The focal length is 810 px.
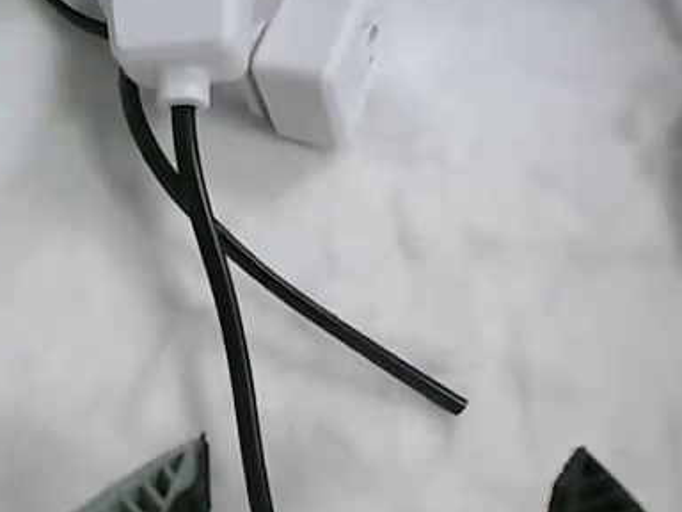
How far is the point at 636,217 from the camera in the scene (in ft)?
0.621

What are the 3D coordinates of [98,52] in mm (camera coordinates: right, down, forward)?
(-59, -50, 194)

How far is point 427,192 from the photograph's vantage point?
192 mm

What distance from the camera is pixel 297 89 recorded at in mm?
172

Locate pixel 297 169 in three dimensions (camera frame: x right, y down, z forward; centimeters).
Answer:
(-1.0, -2.0, 19.1)

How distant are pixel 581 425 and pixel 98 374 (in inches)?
4.12

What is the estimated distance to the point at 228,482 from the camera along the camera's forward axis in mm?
168

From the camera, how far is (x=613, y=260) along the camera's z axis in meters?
0.188

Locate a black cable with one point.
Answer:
(247, 425)

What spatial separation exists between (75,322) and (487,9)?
0.122 meters

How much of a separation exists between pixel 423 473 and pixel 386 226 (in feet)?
0.184

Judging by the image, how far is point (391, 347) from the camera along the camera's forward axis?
179 mm

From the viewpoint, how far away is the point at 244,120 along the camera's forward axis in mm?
191

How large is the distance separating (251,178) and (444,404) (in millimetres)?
67

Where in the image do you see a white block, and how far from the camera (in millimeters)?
(317,22), 171 millimeters

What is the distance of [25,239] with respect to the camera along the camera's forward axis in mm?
179
